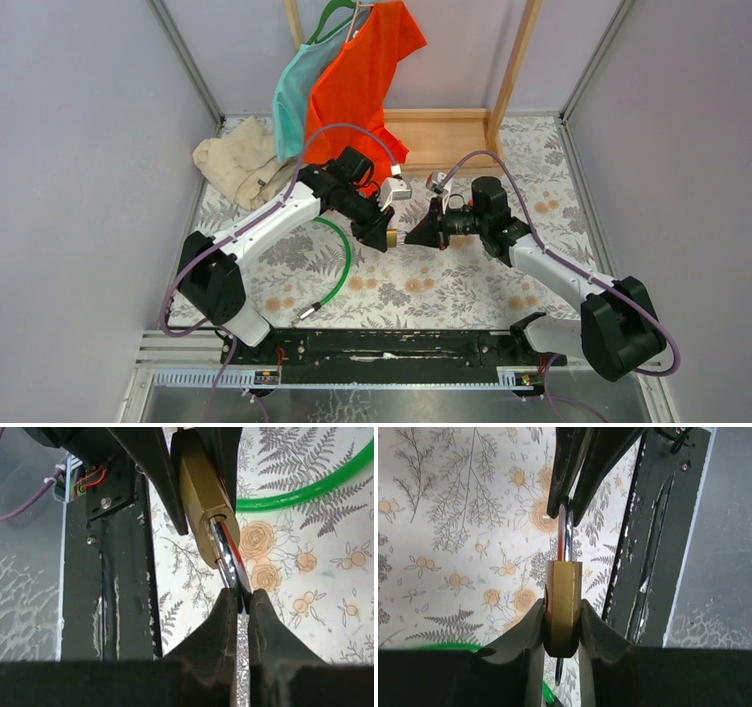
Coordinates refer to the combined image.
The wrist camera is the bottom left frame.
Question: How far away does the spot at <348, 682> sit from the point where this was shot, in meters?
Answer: Approx. 0.032 m.

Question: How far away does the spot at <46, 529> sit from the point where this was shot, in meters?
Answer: Approx. 0.537 m.

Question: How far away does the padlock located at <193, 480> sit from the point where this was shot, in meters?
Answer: Approx. 0.139 m.

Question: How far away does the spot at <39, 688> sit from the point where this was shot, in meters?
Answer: Approx. 0.036 m.

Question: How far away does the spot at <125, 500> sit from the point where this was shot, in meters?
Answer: Approx. 0.460 m.

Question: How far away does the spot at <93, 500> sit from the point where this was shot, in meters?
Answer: Approx. 0.495 m.

